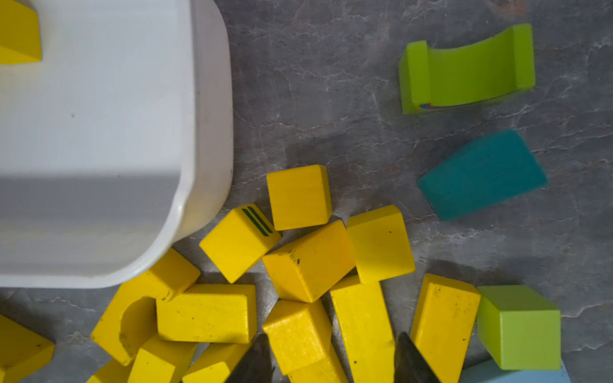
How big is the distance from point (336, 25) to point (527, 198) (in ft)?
0.49

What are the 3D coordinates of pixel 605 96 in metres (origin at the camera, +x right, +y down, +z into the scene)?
(0.169, -0.050, 0.141)

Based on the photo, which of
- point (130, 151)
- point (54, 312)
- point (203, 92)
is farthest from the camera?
point (54, 312)

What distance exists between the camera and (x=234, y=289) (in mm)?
179

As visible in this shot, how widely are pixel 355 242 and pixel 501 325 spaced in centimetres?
8.5

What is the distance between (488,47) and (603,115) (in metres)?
0.08

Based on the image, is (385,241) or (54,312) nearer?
(385,241)

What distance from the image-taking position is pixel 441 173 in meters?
0.15

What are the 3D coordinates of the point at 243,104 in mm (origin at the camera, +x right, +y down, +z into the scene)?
(-39, -52, 178)

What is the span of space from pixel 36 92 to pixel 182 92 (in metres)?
0.16

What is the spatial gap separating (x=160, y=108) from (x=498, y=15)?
8.26 inches

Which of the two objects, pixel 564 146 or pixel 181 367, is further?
pixel 181 367

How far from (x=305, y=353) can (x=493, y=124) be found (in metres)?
0.16

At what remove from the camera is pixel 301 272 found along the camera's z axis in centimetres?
15.0

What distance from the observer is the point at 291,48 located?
171 mm

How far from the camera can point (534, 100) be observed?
0.15 meters

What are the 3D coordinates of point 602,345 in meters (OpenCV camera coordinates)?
(0.179, 0.087, 0.149)

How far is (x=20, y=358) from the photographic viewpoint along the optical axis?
0.20m

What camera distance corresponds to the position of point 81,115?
19.5cm

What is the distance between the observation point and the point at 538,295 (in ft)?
0.46

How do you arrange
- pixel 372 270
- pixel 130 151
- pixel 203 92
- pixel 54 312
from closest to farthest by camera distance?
1. pixel 203 92
2. pixel 372 270
3. pixel 130 151
4. pixel 54 312

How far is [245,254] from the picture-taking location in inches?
6.04

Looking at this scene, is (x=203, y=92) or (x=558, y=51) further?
(x=558, y=51)
